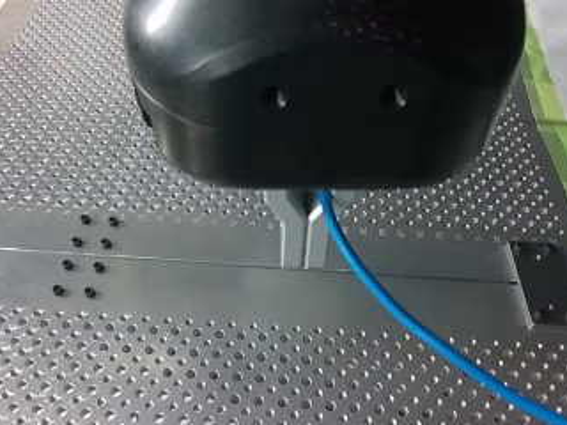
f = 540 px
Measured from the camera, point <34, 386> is 44.2 cm away.
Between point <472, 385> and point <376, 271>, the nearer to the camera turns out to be point <472, 385>.
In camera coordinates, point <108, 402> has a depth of 43.6 cm.
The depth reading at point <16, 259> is 52.9 cm.
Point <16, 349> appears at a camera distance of 46.3 cm.
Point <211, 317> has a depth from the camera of 49.6 cm.
